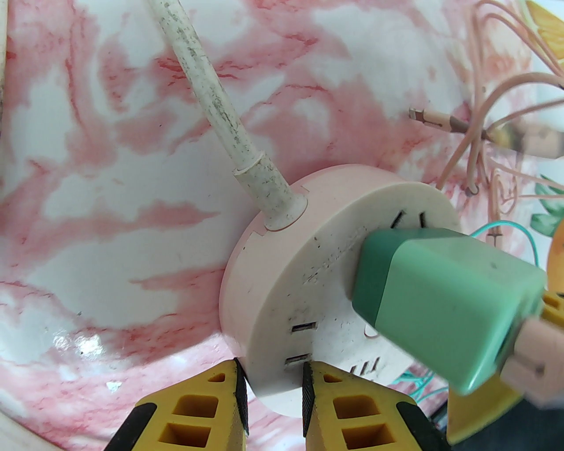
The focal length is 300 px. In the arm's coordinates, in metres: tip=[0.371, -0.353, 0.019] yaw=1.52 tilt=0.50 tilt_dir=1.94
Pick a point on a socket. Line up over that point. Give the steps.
Socket: pixel (287, 312)
Where the gripper would land: (257, 363)
Error right in the picture ≈ 0.004 m
Error up in the picture ≈ 0.026 m
Picture right, in the arm's axes = (cos(yaw), sin(yaw)) = (cos(1.52), sin(1.52)) = (0.051, 0.999)
Picture up, in the arm's axes = (-sin(yaw), cos(yaw)) = (-0.999, 0.051)
Move = error right · picture right + error up · picture up = 0.004 · (0.051, 0.999) + 0.026 · (-0.999, 0.051) = (-0.026, 0.005) m
Target = tip + move = (0.371, -0.353) + (-0.026, 0.005) = (0.345, -0.348) m
Length of the move = √((-0.026)² + 0.005²) = 0.026 m
Already lined up (within 0.02 m)? 0.026 ≥ 0.02, so no
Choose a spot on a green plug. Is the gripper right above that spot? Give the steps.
Green plug: pixel (453, 299)
Where the gripper would land: (257, 363)
Error right in the picture ≈ 0.027 m
Error up in the picture ≈ 0.038 m
Picture right, in the arm's axes = (cos(yaw), sin(yaw)) = (cos(1.52), sin(1.52)) = (0.051, 0.999)
Picture up, in the arm's axes = (-sin(yaw), cos(yaw)) = (-0.999, 0.051)
Move = error right · picture right + error up · picture up = 0.027 · (0.051, 0.999) + 0.038 · (-0.999, 0.051) = (-0.037, 0.029) m
Target = tip + move = (0.371, -0.353) + (-0.037, 0.029) = (0.334, -0.324) m
Length of the move = √((-0.037)² + 0.029²) = 0.047 m
Lined up (within 0.02 m)? 0.047 ≥ 0.02, so no
